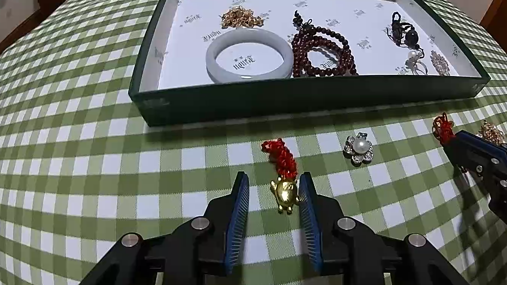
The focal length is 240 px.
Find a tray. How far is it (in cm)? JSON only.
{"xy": [161, 97], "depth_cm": 11.9}
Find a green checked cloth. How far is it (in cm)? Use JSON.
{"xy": [91, 149], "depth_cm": 12.6}
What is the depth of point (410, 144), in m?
0.155
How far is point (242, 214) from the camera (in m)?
0.096
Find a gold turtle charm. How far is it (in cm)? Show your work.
Position in the image: (284, 189)
Endpoints: (280, 176), (292, 211)
Size in the image = sqrt((292 - 280)^2 + (211 - 176)^2) = 37 px
Actual size ≈ 2.1 cm
Depth = focal length * actual size / size in the image = 240 * 2.1 / 37 = 13.6 cm
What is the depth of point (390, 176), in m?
0.139
